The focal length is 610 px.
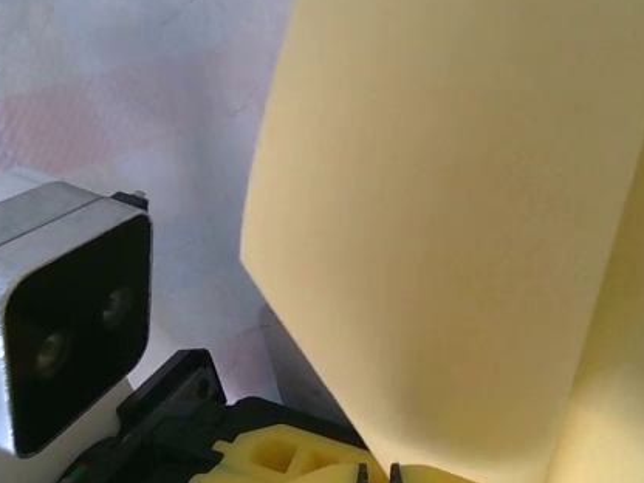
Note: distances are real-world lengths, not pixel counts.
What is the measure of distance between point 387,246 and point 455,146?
21 millimetres

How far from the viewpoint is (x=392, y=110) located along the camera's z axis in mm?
93

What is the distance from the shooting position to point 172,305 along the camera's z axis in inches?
9.40

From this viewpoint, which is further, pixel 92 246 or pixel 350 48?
pixel 92 246

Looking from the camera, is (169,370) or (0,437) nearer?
(0,437)

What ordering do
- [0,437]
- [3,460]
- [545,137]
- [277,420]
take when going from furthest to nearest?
[277,420]
[3,460]
[0,437]
[545,137]

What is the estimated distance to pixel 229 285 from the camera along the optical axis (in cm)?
19.0

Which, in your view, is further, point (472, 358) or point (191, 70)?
point (191, 70)

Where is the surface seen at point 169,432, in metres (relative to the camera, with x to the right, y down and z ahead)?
(-0.038, 0.048, 0.153)

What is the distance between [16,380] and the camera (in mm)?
109

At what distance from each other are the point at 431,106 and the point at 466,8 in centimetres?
1.4

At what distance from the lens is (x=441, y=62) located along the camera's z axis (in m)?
0.086

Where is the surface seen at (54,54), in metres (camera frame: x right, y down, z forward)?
(-0.097, -0.068, 0.231)

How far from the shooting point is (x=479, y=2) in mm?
80

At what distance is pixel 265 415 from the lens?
15.9 cm

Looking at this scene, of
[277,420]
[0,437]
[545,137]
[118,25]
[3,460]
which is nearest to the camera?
[545,137]

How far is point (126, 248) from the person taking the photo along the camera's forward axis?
13.0cm

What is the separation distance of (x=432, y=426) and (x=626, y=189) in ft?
0.170

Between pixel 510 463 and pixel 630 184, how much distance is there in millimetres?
54

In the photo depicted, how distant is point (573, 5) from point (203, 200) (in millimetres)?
128

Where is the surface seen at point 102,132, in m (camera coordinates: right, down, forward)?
(-0.078, -0.039, 0.224)

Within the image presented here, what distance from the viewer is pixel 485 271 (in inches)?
3.65

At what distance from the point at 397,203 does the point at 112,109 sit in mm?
143
